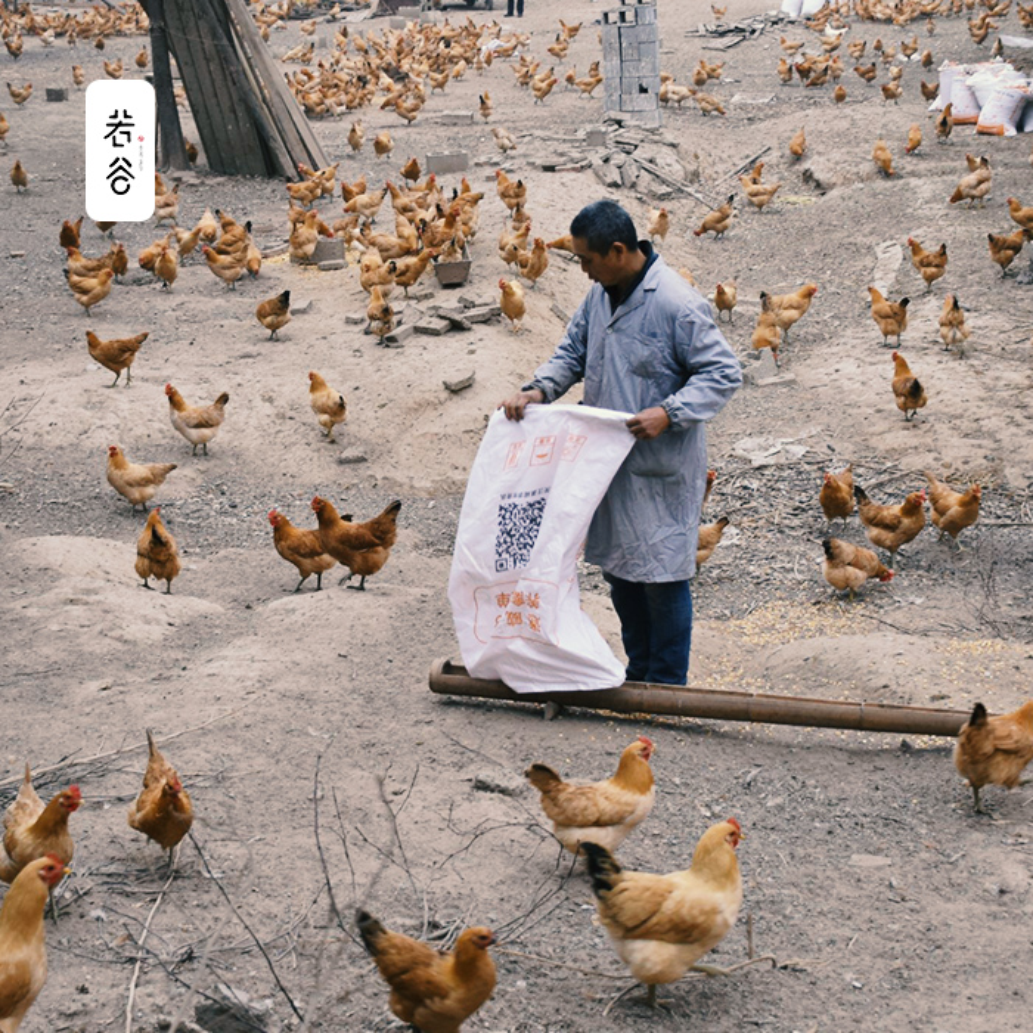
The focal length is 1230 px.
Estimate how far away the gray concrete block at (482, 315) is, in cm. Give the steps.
Opposite edges: (464, 316), (501, 312)
Actual size ~ 38.0 cm
Apparent size = sqrt((501 - 464)**2 + (316 - 312)**2) = 37 px
Depth = focal length * actual size / apparent size = 1230 * 38.0 / 37 = 1263.2 cm
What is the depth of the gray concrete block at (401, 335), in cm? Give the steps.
Opposite edges: (383, 345), (413, 324)
Actual size ~ 36.4 cm
Apparent size = sqrt((413 - 383)**2 + (345 - 324)**2) = 37 px
Depth = focal length * actual size / apparent size = 1230 * 36.4 / 37 = 1210.1 cm
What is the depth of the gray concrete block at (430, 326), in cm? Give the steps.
Opposite edges: (413, 326), (450, 326)
Actual size ~ 37.2 cm
Apparent size = 450 - 413 = 37 px
Depth = focal length * actual size / apparent size = 1230 * 37.2 / 37 = 1236.6 cm
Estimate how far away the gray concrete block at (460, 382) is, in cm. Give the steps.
Opposite edges: (443, 385), (475, 377)
Actual size ~ 30.2 cm
Apparent size = sqrt((475 - 443)**2 + (385 - 377)**2) = 33 px
Depth = focal length * actual size / apparent size = 1230 * 30.2 / 33 = 1125.6 cm
